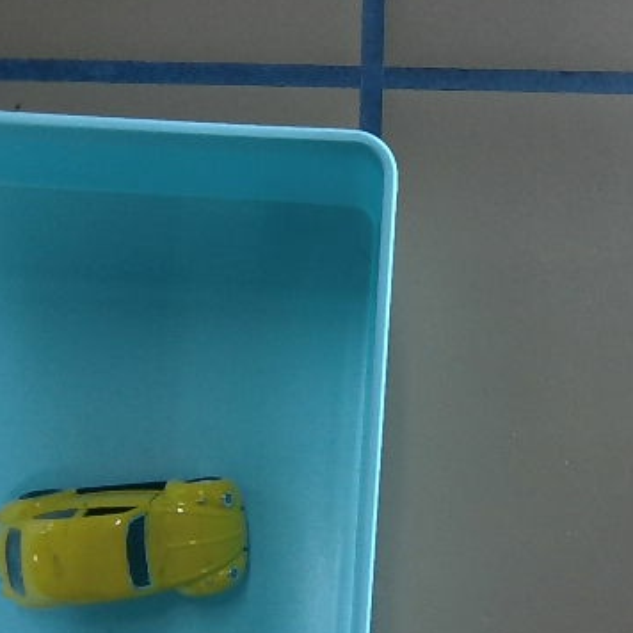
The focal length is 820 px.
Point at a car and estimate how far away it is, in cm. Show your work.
Position in the image: (132, 539)
Edge pixels: (114, 486), (122, 597)
Span in the image = sqrt((122 - 114)**2 + (597 - 486)**2) = 111 px
Actual span ~ 4.8 cm
Distance = focal length * actual span / span in the image = 820 * 4.8 / 111 = 35.5 cm
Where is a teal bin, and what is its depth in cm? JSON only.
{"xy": [100, 299], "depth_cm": 37.1}
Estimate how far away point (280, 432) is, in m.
0.373
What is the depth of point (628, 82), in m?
0.379
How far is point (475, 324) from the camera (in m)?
0.376
